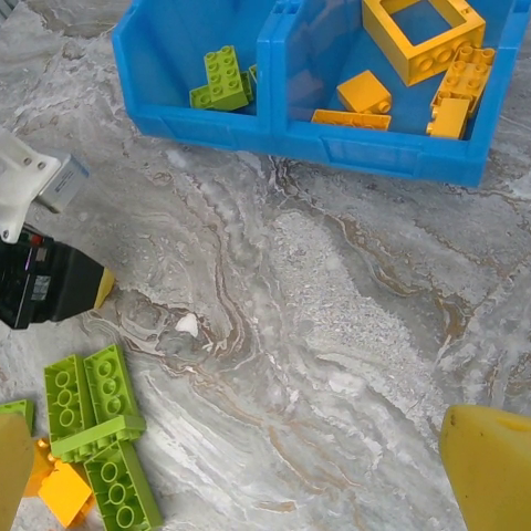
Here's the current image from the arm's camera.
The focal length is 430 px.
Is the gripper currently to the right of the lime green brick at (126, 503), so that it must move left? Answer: Yes.
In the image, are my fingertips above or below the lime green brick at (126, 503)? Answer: Above.
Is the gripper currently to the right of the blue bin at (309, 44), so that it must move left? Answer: No.
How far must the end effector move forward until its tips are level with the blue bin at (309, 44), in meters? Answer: Approx. 0.305 meters.
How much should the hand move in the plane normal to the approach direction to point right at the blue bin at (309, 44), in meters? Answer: 0.061 meters to the right, 0.085 meters up.
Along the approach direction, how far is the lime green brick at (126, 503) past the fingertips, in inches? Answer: Approx. 5.0 inches.
